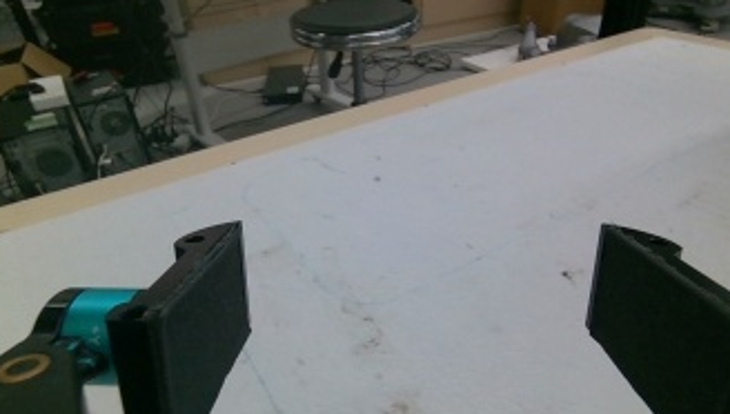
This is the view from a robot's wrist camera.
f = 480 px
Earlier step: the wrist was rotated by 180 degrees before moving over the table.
<question>Hey, which is nearer the camera, the spot at (664, 10) or the round stool @ (359, 21)?</question>
<answer>round stool @ (359, 21)</answer>
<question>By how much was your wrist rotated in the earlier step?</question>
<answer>180 degrees</answer>
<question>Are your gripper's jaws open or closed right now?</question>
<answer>They are open, with a wide gap between them.</answer>
<question>Is the spot at (92, 32) set back farther from the camera than the spot at (499, 406)? Reply YES or NO.</question>
<answer>YES</answer>
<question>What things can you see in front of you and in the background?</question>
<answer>A white table, black gripper jaws, a round stool, computer towers, a cardboard box and cables.</answer>
<question>The point @ (435, 239): more than 0.1 metres from the lens or not? Reply YES or NO.</question>
<answer>YES</answer>
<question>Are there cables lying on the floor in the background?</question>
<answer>Yes, tangled cables are lying on the floor.</answer>
<question>Give an estimate of the distance between the round stool @ (359, 21) and the point @ (435, 239). I need it in m. Digits only.</question>
<answer>0.95</answer>
